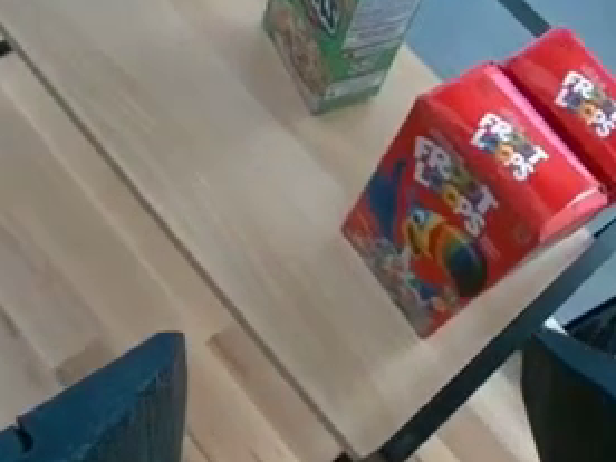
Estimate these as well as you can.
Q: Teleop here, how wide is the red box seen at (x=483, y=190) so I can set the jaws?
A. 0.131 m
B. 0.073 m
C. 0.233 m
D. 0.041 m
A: B.
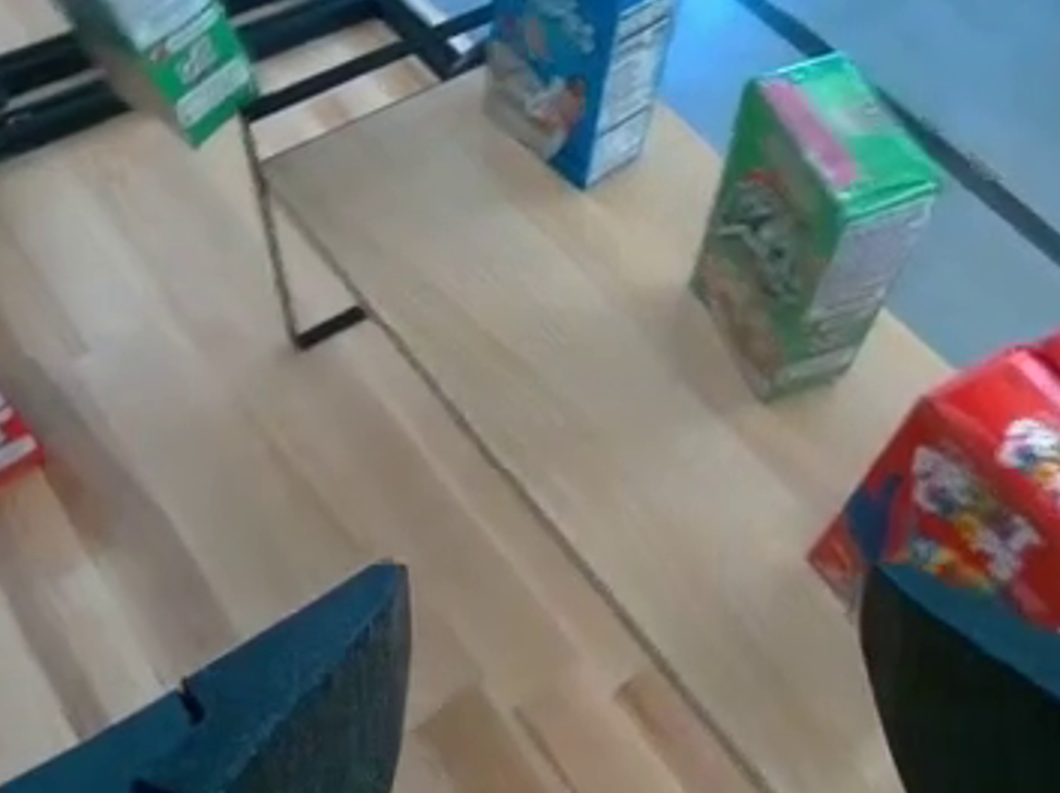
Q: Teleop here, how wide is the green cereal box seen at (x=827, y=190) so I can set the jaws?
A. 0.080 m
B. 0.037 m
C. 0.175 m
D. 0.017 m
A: A.
